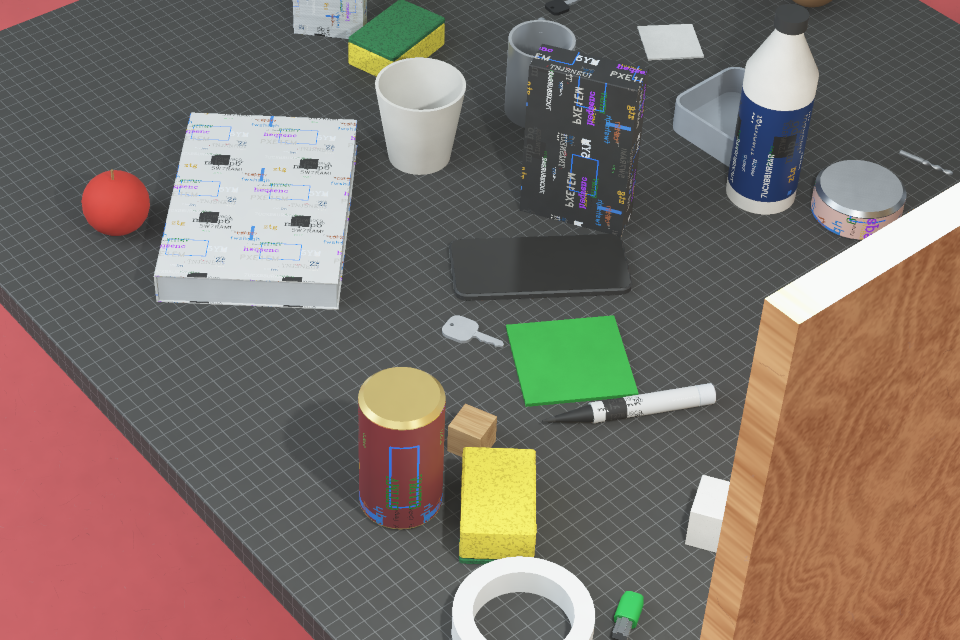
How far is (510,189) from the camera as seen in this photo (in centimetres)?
179.4

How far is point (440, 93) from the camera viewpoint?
181.2 centimetres

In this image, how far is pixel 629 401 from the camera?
5.150 feet

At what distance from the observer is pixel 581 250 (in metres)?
1.721

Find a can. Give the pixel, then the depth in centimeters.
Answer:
[401, 447], 141.3 centimeters

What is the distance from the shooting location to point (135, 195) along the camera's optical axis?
66.72 inches

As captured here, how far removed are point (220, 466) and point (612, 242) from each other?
0.434 metres

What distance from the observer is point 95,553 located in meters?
2.251

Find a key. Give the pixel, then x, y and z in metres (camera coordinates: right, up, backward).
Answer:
[466, 331], at (-0.012, -0.010, -1.645)

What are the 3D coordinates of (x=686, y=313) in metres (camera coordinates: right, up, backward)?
(0.184, 0.006, -1.676)

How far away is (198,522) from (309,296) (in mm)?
716

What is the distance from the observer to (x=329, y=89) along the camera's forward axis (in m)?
1.899

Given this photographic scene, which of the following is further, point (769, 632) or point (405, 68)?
point (405, 68)

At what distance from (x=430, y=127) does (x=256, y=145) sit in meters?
0.167

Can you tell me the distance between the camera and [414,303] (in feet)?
5.489

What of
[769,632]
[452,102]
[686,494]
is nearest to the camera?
[769,632]

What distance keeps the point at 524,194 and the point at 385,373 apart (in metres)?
0.374

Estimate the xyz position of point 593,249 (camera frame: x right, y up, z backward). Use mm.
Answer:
(104, 64, -1722)

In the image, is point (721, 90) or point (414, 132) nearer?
point (414, 132)
